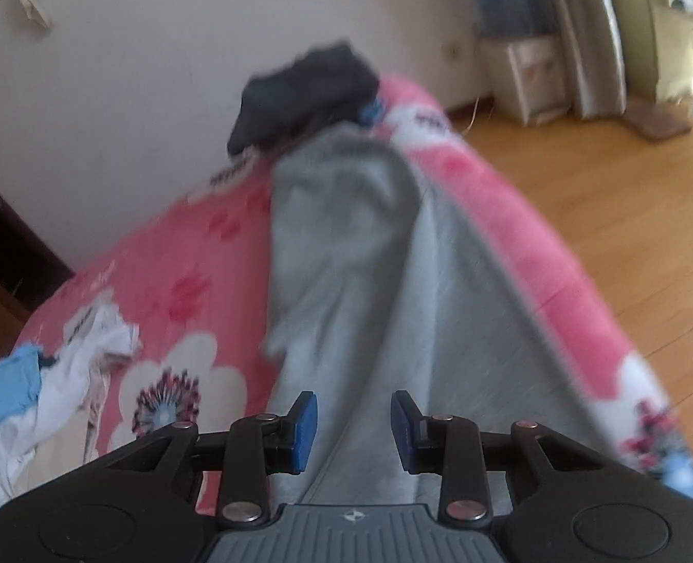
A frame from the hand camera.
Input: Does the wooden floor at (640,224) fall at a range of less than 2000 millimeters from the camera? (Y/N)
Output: Y
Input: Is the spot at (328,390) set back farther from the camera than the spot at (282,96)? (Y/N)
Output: N
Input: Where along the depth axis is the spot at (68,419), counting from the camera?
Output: 419 millimeters
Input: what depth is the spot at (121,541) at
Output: 42 millimeters
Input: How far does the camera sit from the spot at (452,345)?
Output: 295 millimeters
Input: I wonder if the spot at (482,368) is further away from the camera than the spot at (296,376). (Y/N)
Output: N
